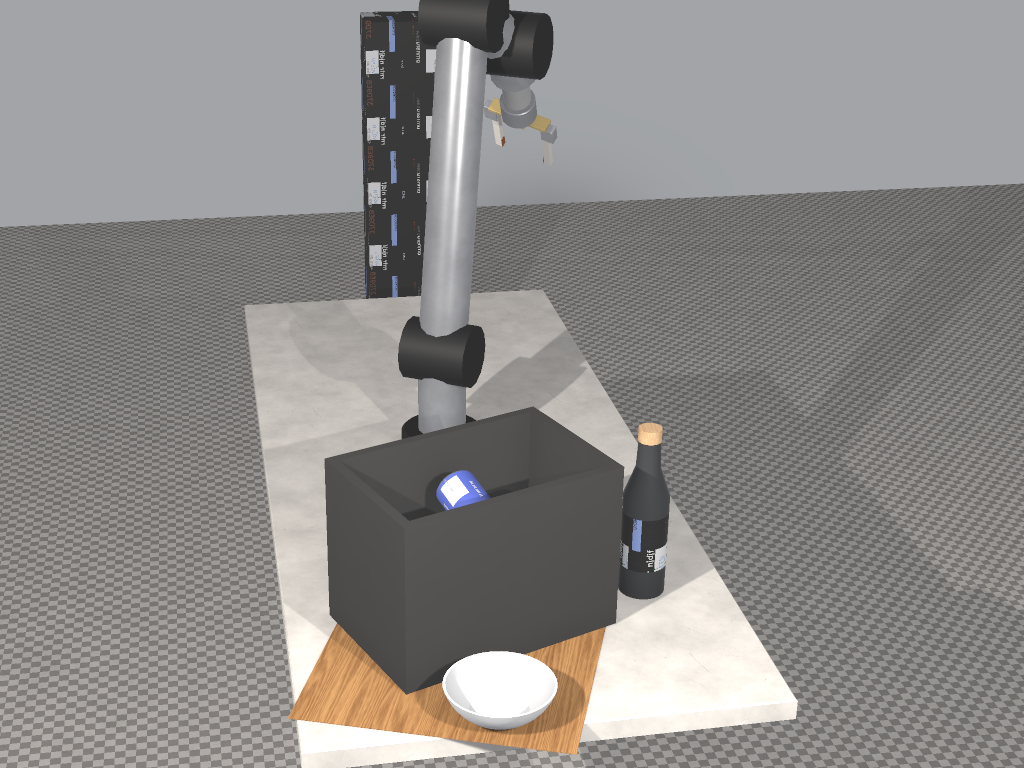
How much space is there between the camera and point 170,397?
4753mm

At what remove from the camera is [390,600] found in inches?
71.46

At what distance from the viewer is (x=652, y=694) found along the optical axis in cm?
184.3

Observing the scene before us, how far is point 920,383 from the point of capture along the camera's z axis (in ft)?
16.260

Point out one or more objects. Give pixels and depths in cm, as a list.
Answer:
- bottle [645, 520]: 198.8 cm

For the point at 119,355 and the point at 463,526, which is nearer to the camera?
the point at 463,526

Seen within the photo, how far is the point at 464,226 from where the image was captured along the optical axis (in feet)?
7.498

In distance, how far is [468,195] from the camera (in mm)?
2276

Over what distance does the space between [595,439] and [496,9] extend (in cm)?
68.0

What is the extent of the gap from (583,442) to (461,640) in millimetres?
290

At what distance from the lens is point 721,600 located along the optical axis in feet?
6.681

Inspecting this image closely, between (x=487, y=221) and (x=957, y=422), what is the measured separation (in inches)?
91.81

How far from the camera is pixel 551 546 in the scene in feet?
6.145

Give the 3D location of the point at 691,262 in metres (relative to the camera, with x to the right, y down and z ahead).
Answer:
(0.679, -0.459, 5.963)

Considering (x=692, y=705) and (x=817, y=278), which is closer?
(x=692, y=705)

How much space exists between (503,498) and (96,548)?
236.0 centimetres

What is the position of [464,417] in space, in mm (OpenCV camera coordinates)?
(-72, 51, 2398)

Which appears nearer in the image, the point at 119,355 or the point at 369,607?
the point at 369,607
